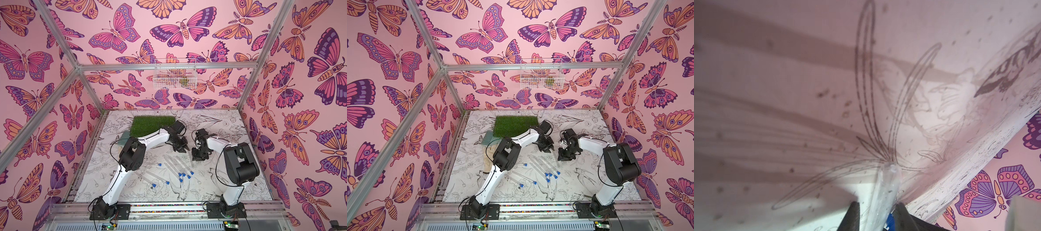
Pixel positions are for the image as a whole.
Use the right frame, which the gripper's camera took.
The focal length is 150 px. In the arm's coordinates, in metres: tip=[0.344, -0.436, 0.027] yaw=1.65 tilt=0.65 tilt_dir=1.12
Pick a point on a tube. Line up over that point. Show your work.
Tube: at (879, 203)
Where the gripper would land: (871, 197)
Offset right in the picture: about 0.006 m
Offset up in the picture: about -0.013 m
Picture right, in the arm's axes = (cos(yaw), sin(yaw)) = (cos(1.65), sin(1.65)) = (-0.079, 0.997)
Picture up, in the arm's axes = (-sin(yaw), cos(yaw)) = (-0.997, -0.079)
Move = offset right * picture right + offset up * picture up = 0.006 * (-0.079, 0.997) + (-0.013) * (-0.997, -0.079) = (0.012, 0.007) m
Goal = tip + move = (0.344, -0.436) + (0.012, 0.007) = (0.356, -0.429) m
Distance to move = sqrt(0.012^2 + 0.007^2) = 0.014 m
Lined up before moving (within 0.02 m)? 0.014 < 0.02, so yes
